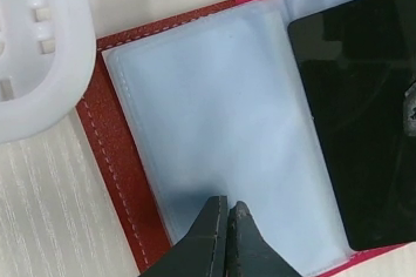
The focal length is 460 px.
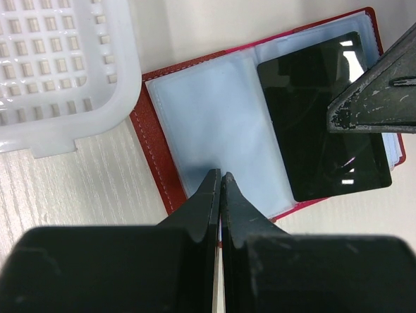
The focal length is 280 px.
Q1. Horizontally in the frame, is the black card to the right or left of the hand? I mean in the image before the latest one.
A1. right

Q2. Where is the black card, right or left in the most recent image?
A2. right

